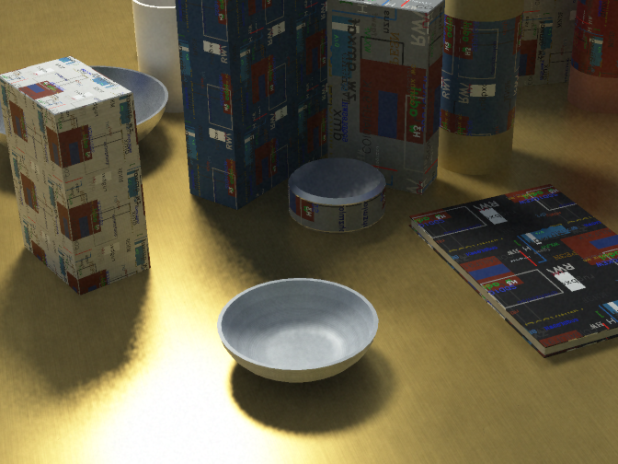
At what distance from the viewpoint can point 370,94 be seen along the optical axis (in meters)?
0.999

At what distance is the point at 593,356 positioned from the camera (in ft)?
2.649

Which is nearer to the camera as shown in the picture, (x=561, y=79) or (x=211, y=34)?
(x=211, y=34)

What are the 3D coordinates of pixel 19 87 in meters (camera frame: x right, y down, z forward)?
(-0.218, -0.108, 0.854)

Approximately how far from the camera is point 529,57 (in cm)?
122.3

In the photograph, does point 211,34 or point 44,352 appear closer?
point 44,352

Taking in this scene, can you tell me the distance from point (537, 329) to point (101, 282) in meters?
0.341

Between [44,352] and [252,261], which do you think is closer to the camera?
[44,352]

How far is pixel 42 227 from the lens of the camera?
0.904 m

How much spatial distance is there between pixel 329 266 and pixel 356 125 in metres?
0.162

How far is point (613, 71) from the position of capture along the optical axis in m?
1.150

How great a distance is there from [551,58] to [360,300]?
0.523 meters

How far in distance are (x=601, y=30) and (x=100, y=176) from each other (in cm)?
55.6

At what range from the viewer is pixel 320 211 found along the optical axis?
952 millimetres

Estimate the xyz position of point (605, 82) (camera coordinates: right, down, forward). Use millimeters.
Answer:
(306, -154, 1158)

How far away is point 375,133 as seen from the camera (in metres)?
1.015

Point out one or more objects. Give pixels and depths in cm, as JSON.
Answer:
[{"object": "box", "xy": [76, 171], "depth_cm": 84.1}, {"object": "book", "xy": [554, 269], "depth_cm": 89.2}, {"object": "can", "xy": [337, 195], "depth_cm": 95.2}]

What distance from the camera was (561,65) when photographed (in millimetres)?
1237
